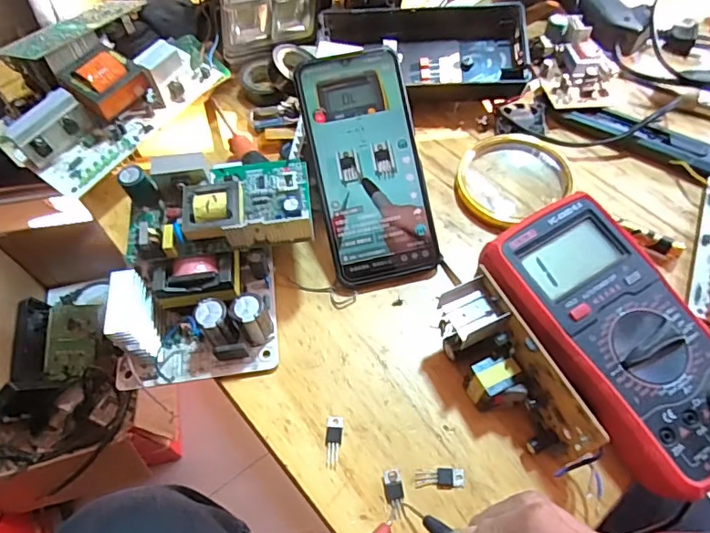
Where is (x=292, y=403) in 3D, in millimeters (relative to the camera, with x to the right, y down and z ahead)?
(-42, 91, 345)

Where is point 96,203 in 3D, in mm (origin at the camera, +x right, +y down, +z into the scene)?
(-215, -52, 432)

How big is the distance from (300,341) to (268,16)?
310 millimetres

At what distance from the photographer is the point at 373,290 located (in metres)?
0.382

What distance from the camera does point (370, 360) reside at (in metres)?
0.357

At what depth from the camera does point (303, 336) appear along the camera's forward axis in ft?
1.206

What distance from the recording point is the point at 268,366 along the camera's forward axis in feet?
1.167

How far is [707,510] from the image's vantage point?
1.759 feet

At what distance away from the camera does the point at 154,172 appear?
34.9 cm

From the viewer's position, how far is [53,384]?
87.9cm

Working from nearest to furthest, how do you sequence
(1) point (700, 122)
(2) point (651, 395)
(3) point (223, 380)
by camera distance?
(2) point (651, 395), (3) point (223, 380), (1) point (700, 122)

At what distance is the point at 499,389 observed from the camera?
310 mm

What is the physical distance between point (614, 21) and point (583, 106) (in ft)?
0.312

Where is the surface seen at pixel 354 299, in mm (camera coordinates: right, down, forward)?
(0, 24, 380)

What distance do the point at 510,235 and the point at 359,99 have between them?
145 mm

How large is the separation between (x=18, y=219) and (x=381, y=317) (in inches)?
42.48

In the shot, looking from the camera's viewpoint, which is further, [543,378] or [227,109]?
[227,109]

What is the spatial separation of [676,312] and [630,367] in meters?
0.049

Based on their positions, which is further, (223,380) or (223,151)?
(223,151)

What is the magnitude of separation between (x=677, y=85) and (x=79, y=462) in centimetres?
78.5

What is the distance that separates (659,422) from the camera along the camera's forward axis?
0.959ft

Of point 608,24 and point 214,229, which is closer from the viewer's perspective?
point 214,229

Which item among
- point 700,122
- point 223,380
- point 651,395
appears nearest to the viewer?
point 651,395
